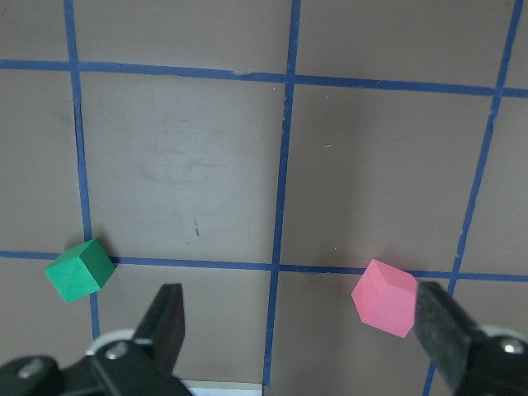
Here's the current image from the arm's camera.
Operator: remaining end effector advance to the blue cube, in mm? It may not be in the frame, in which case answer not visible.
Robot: not visible
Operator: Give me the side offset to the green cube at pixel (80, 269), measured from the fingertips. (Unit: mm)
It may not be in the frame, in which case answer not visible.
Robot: Maybe 239 mm to the left.
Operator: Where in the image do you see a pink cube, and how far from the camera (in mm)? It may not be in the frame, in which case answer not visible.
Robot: (385, 297), 452 mm
